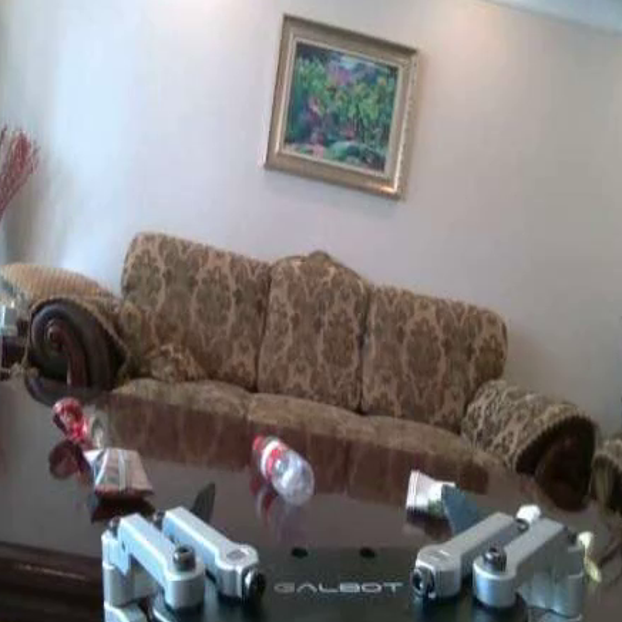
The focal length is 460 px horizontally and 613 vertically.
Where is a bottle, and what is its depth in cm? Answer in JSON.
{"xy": [283, 467], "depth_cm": 85.1}
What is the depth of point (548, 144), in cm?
272.2
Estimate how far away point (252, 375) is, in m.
2.34
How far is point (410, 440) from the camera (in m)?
1.90
